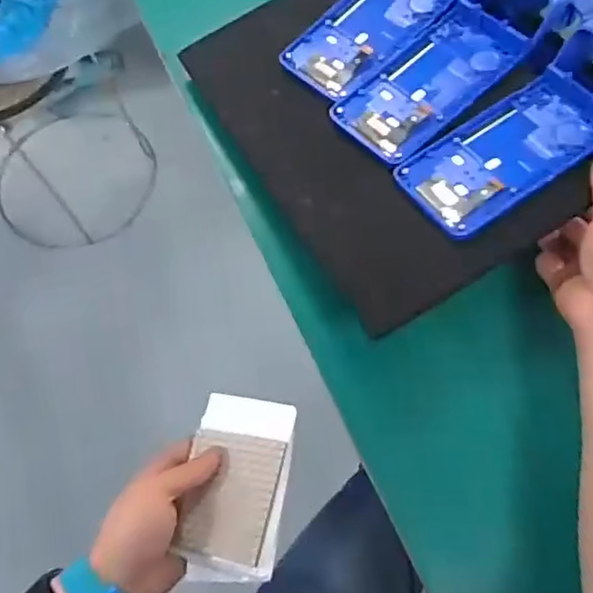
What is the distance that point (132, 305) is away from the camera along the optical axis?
4.271 ft

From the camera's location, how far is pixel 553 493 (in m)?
0.465

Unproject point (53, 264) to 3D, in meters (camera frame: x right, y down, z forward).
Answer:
(-0.521, -0.072, 1.332)

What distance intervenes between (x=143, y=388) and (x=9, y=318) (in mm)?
317

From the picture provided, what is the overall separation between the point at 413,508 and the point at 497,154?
10.94 inches

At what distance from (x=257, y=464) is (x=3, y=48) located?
2.357ft

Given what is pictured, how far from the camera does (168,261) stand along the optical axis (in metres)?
1.319

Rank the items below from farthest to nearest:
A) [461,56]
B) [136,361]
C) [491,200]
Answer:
[136,361], [461,56], [491,200]

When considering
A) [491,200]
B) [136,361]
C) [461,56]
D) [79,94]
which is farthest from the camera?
[79,94]

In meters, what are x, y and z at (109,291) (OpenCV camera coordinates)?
(-0.395, -0.013, 1.315)

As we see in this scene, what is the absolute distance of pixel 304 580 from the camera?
0.606 meters

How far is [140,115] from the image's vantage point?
1.441 m

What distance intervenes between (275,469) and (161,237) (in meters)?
0.964

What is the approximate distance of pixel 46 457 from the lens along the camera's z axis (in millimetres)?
1199

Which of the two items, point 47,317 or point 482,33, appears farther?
point 47,317

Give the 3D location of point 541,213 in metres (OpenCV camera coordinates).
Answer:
(0.187, -0.064, 0.449)

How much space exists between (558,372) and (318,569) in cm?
30.7

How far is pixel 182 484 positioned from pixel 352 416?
13.7 centimetres

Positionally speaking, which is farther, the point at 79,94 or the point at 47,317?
the point at 79,94

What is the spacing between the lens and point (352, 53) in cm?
53.1

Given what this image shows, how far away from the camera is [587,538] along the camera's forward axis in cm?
38.9

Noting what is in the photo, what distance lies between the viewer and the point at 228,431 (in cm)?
49.1

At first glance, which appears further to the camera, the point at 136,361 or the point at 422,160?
the point at 136,361
